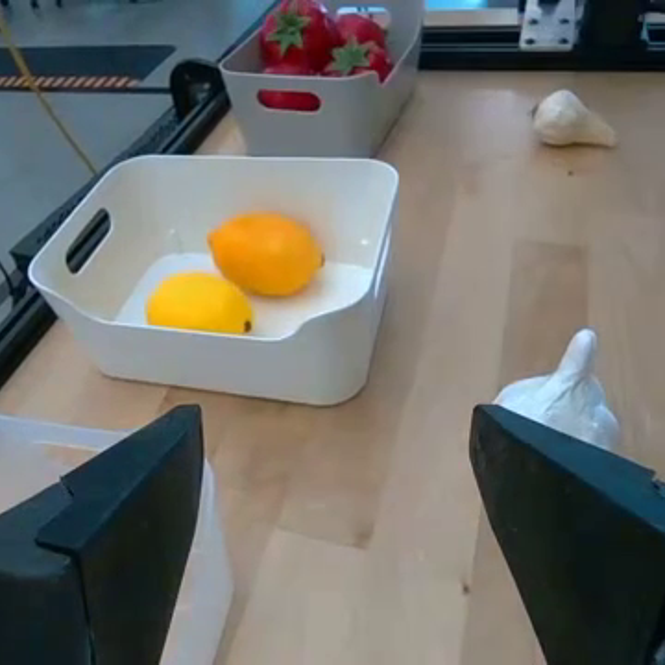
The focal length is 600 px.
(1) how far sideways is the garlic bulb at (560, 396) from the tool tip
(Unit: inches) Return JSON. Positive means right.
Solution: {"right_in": 4.5}
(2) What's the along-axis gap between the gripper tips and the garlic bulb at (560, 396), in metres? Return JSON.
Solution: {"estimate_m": 0.149}
